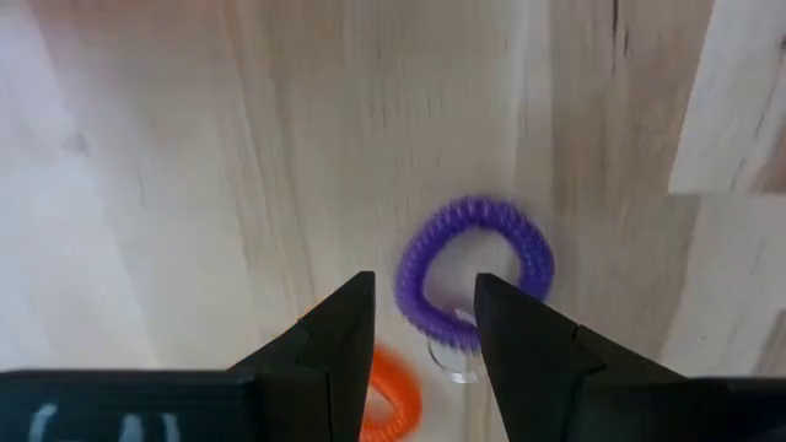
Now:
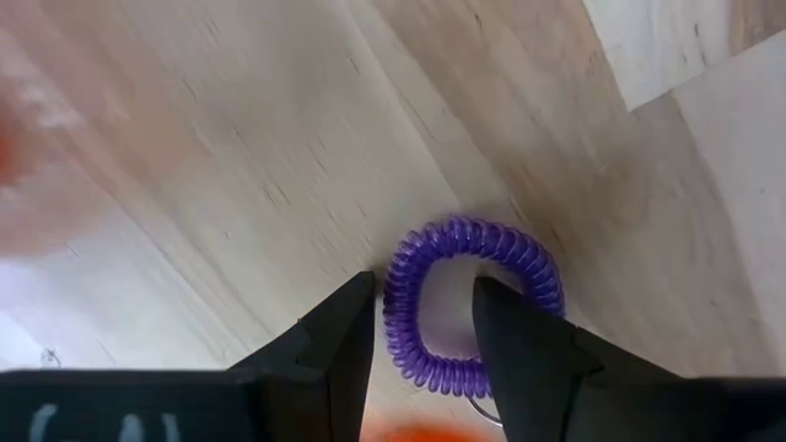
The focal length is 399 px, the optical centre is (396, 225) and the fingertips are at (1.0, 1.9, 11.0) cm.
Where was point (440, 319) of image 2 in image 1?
[447, 275]
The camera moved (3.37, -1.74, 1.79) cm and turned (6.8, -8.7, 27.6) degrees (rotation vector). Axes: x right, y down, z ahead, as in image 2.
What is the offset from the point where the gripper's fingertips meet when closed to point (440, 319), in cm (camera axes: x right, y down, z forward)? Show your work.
Match in image 1: (447, 275)
Lens distortion: small
Without the rotation = (447, 275) rotated by (-6.8, 8.7, -27.6) degrees = (540, 279)
Shift in x = 540 - 440 = 100 px
Pixels from centre = 540 - 396 = 144 px
Depth = (focal length * move right - pixels from centre * move ahead) / shift = (399 * 3.37 - 144 * 1.79) / 100 = (1344.63 - 257.76) / 100 = 1086.87 / 100 = 10.9 cm
Right of the camera = (x - centre x) * depth / focal length = (440 - 396) * 10.9 / 399 = 1.2 cm
Down from the camera = (y - centre y) * depth / focal length = (319 - 225) * 10.9 / 399 = 2.6 cm
Offset = (right, down, depth) - fingertips = (1.2, 2.6, 10.9) - (1.0, 1.9, 11.0) = (0.2, 0.7, -0.1) cm
If I closed now, would that point be between the fingertips? yes
